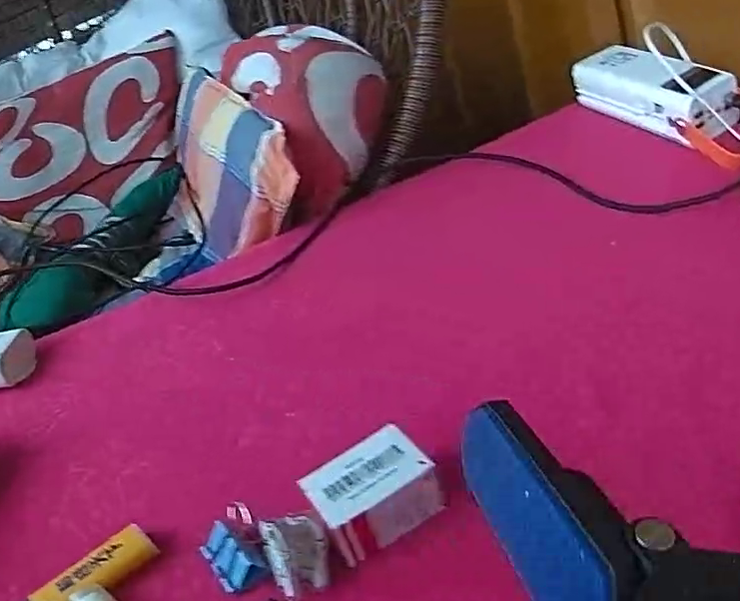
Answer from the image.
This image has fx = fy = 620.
The image puts point (23, 196) at a depth of 754 mm.
In this image, the depth of point (451, 508) is roughly 260 mm.
Of the two, point (436, 320) and point (716, 52), the one nearest the camera is point (436, 320).
Point (451, 508) and point (204, 191) sit about 445 mm from each other.
The distance from the camera to point (492, 12) exceeds that to point (616, 347) by 357 mm.
In this image, the depth of point (204, 191) is roughly 599 mm.
The direct distance between point (492, 12) and point (716, 52) works out to 309 mm.
